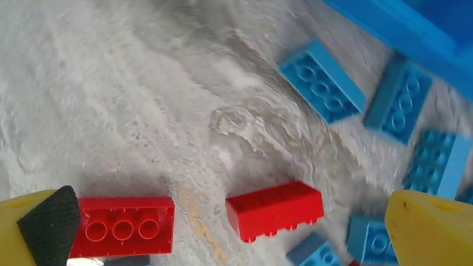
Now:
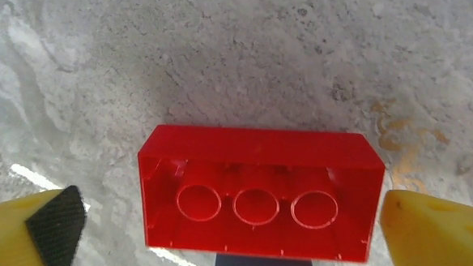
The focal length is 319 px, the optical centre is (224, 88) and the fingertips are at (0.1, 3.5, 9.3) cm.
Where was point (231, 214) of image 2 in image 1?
[111, 238]
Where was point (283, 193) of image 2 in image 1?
[135, 223]
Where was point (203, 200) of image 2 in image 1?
[98, 231]
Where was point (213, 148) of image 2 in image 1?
[104, 205]
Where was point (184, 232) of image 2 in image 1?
[87, 248]
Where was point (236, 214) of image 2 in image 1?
[113, 235]
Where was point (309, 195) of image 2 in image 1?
[146, 222]
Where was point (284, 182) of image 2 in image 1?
[136, 219]
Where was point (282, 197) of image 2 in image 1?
[134, 225]
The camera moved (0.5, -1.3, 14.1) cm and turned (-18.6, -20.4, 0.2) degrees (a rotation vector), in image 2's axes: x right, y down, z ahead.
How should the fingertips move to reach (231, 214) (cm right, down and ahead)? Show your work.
In image 1: (111, 238)
Lens distortion: small
Without the rotation = (111, 238) rotated by (18.6, 20.4, -0.2) degrees = (234, 120)
Disparity in y = 120 − 214 = -94 px
Pixels from centre = 120 − 88 = 32 px
Depth = (focal length × move down − pixels from centre × move ahead) / disparity = (319 × (-1.3) − 32 × 14.1) / (-94) = (-414.7 − 451.2) / (-94) = -865.9 / (-94) = 9.2 cm
Right of the camera = (x − centre x) × depth / focal length = (231 − 224) × 9.2 / 319 = 0.2 cm
Down from the camera = (y − centre y) × depth / focal length = (214 − 88) × 9.2 / 319 = 3.6 cm
From the fingertips = (right, down, depth) − fingertips = (0.2, 3.6, 9.2) − (0.1, 3.5, 9.3) = (0.1, 0.1, -0.1) cm
Is that point where the fingertips would close? yes
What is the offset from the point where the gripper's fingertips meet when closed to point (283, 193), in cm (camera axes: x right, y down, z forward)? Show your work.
In image 1: (135, 223)
Lens distortion: small
Without the rotation = (135, 223) rotated by (18.6, 20.4, -0.2) degrees = (254, 109)
Disparity in y = 109 − 193 = -84 px
Pixels from centre = 109 − 88 = 21 px
Depth = (focal length × move down − pixels from centre × move ahead) / disparity = (319 × (-1.3) − 21 × 14.1) / (-84) = (-414.7 − 296.1) / (-84) = -710.8 / (-84) = 8.5 cm
Right of the camera = (x − centre x) × depth / focal length = (283 − 224) × 8.5 / 319 = 1.6 cm
Down from the camera = (y − centre y) × depth / focal length = (193 − 88) × 8.5 / 319 = 2.8 cm
From the fingertips = (right, down, depth) − fingertips = (1.6, 2.8, 8.5) − (0.1, 3.5, 9.3) = (1.5, -0.7, -0.8) cm
Is that point where the fingertips would close? yes
